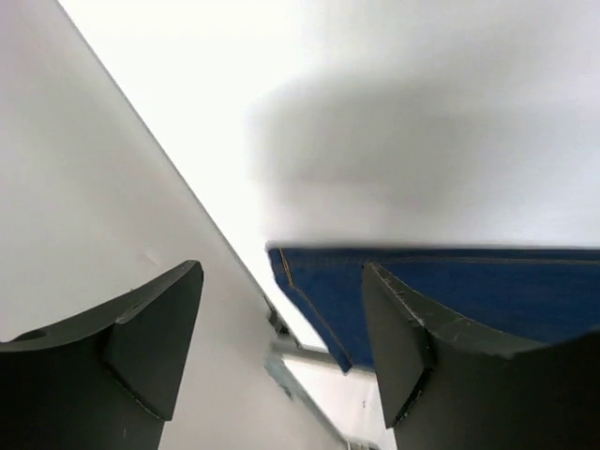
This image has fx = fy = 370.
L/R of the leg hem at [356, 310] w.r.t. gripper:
Right
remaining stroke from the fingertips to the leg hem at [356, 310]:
0.05 metres
